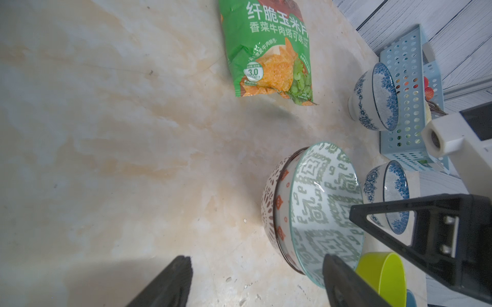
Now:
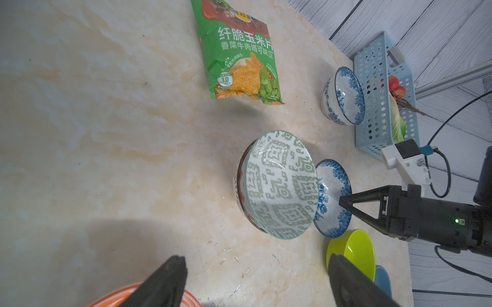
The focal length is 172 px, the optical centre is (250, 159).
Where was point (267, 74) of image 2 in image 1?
[301, 67]
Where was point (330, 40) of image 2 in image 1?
[357, 31]
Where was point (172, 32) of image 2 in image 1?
[185, 6]
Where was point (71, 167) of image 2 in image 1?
[44, 191]
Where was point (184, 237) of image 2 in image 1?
[198, 276]
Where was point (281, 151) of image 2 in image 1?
[318, 165]
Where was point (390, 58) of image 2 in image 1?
[422, 55]
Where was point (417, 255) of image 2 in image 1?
hidden
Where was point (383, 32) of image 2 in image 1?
[418, 25]
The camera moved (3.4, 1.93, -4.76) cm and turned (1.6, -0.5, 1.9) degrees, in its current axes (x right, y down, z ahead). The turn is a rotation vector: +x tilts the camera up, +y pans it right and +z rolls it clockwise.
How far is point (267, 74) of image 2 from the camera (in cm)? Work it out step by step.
Match in image 1: (301, 67)
Lens distortion: small, but non-square pixels can throw off triangulation
Depth by eye ~ 25.8 cm
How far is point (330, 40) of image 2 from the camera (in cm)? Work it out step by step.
Match in image 1: (357, 31)
Lens distortion: small, but non-square pixels can throw off triangulation
Depth by eye ~ 46.6 cm
